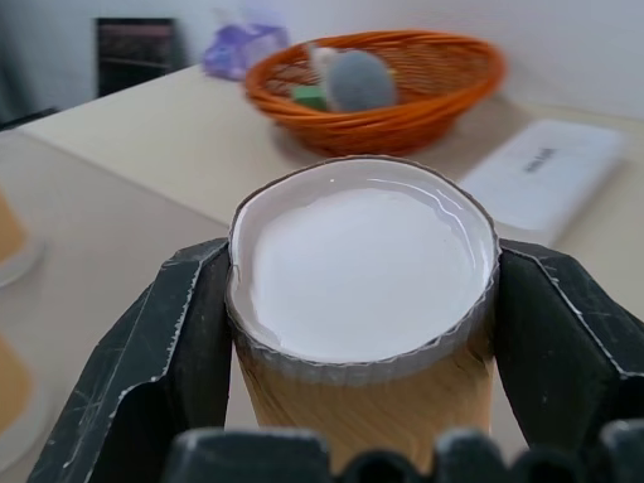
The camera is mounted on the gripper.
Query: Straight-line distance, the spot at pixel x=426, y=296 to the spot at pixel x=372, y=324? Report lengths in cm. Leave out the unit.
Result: 1.1
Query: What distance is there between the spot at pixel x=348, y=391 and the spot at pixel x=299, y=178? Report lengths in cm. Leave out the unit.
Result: 5.0
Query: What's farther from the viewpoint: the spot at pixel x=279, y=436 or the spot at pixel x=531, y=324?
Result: spot at pixel x=531, y=324
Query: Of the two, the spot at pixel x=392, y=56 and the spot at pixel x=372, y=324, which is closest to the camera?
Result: spot at pixel x=372, y=324
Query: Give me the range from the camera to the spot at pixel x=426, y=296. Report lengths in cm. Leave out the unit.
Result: 8.5
